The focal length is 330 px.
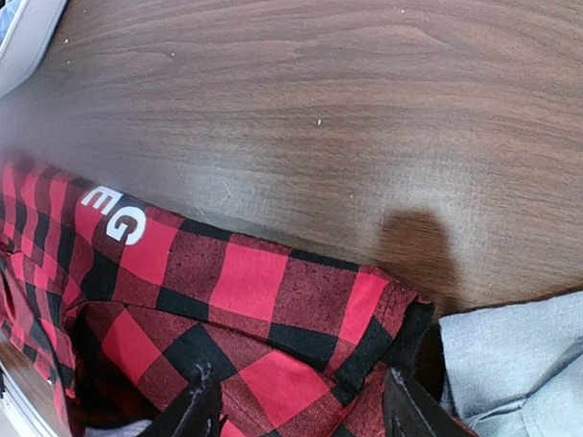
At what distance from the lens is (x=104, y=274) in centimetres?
20.6

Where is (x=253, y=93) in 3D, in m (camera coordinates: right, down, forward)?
(-0.025, -0.081, 0.201)

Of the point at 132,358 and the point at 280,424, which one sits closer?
the point at 280,424

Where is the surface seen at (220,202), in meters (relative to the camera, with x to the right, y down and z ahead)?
(-0.045, -0.010, 0.204)

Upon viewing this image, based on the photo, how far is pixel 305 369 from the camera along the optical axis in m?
0.160

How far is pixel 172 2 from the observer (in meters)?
0.245

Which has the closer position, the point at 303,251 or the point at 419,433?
the point at 419,433

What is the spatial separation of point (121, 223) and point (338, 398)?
0.587 feet

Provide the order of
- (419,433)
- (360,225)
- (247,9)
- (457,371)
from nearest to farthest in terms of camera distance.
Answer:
(419,433) → (457,371) → (360,225) → (247,9)

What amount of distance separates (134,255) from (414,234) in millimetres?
172

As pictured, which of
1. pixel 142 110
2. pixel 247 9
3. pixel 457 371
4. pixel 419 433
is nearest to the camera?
pixel 419 433

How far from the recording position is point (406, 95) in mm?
164

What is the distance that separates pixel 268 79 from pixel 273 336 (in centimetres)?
15.7

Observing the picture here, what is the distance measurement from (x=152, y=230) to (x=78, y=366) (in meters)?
0.133

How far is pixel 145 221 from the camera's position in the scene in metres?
0.205

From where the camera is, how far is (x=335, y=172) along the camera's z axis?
0.177m

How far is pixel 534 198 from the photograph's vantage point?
0.445 ft

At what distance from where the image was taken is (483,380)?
121 millimetres

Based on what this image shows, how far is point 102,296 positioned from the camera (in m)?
0.203

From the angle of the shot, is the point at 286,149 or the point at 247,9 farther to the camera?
the point at 247,9

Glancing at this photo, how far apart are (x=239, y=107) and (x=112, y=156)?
0.133 meters

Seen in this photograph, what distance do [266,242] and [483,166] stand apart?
0.124 metres

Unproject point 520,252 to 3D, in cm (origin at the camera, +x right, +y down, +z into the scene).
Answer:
(11.6, 1.8, 13.7)
